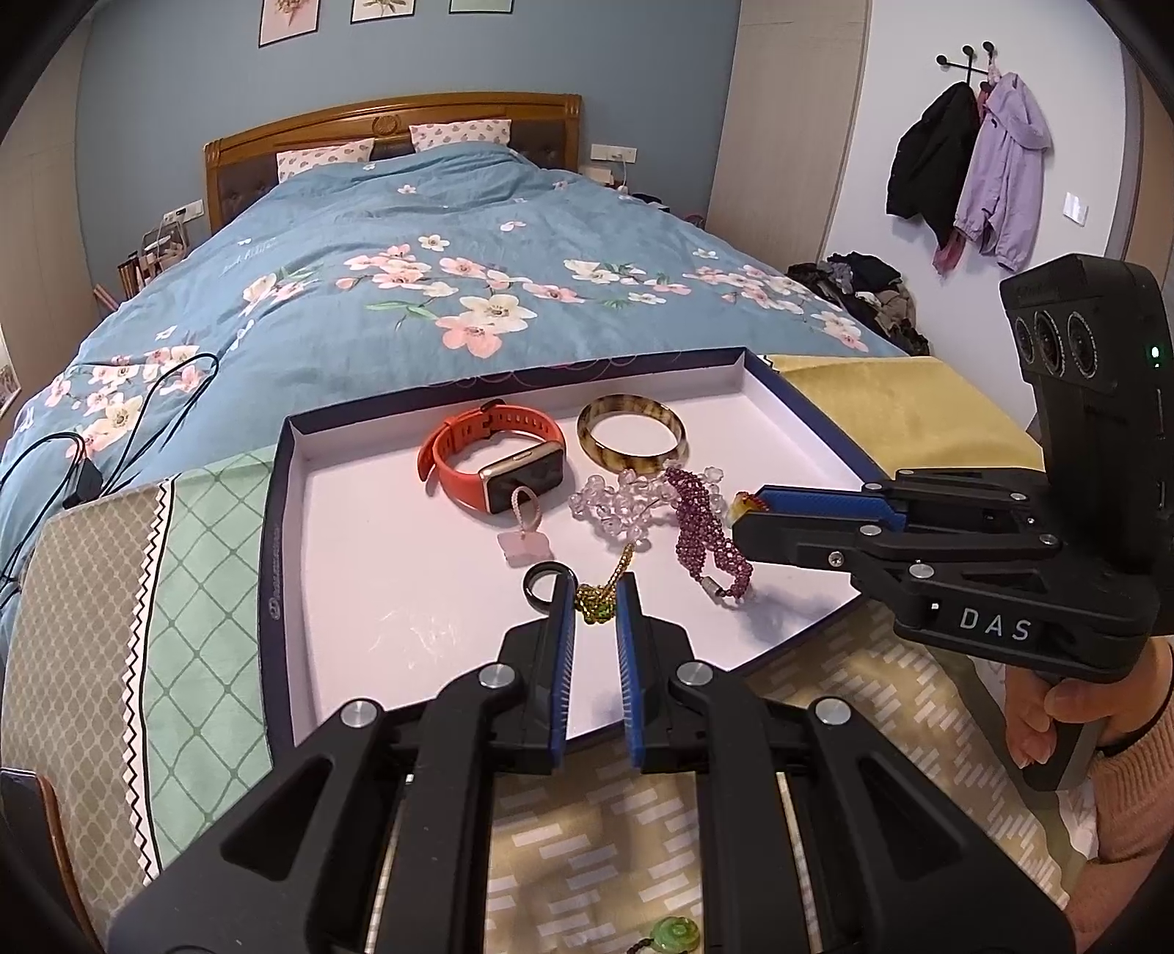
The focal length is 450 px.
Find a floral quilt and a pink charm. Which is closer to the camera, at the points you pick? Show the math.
Floral quilt: pixel (381, 282), depth ~ 50.2 cm
Pink charm: pixel (523, 548), depth ~ 18.3 cm
Depths: 18.3 < 50.2
Answer: pink charm
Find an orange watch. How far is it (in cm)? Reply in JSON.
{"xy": [536, 468], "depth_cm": 20.5}
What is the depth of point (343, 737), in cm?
5.8
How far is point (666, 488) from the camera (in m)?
0.213
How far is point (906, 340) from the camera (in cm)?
129.7
